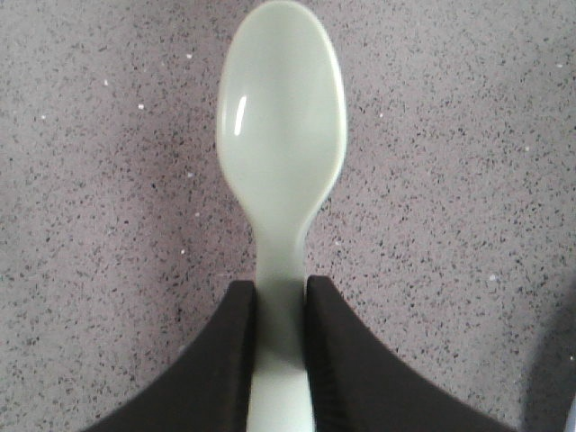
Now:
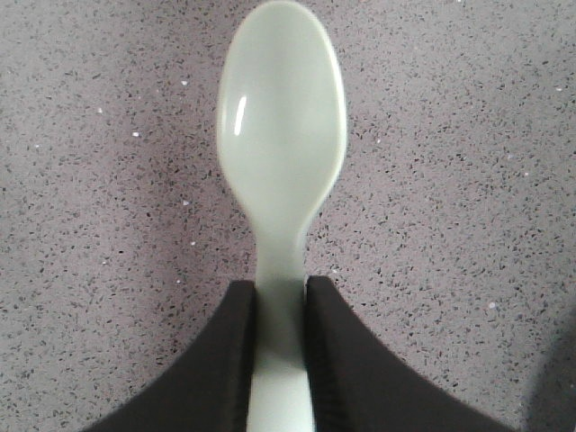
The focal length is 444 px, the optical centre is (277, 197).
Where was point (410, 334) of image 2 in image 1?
[412, 305]
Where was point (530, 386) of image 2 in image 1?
[530, 358]
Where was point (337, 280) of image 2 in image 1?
[339, 252]
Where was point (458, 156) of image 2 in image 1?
[460, 130]
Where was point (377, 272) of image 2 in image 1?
[379, 244]
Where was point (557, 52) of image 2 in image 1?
[558, 29]
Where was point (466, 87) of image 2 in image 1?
[468, 63]
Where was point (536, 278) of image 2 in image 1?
[537, 251]
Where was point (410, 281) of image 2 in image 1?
[412, 253]
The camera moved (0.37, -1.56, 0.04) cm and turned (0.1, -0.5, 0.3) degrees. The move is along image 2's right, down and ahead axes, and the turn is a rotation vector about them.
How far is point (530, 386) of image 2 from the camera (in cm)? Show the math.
In image 1: (530, 358)
Lens distortion: small
Corrected for the turn = (530, 358) rotated by (-0.1, 0.5, -0.3) degrees = (536, 358)
Parallax in y = 358 - 386 = -28 px
Pixels from centre = 358 - 197 = 161 px
Depth = (focal length * move down - pixels from centre * move ahead) / parallax = (444 * (-1.56) - 161 * 0.04) / (-28) = (-692.64 - 6.44) / (-28) = -699.08 / (-28) = 25.0 cm
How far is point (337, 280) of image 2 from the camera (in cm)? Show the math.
In image 1: (339, 252)
Lens distortion: small
Corrected for the turn = (339, 252) rotated by (-0.1, 0.5, -0.3) degrees = (343, 253)
Parallax in y = 253 - 280 = -27 px
Pixels from centre = 253 - 197 = 56 px
Depth = (focal length * move down - pixels from centre * move ahead) / parallax = (444 * (-1.56) - 56 * 0.04) / (-27) = (-692.64 - 2.24) / (-27) = -694.88 / (-27) = 25.7 cm
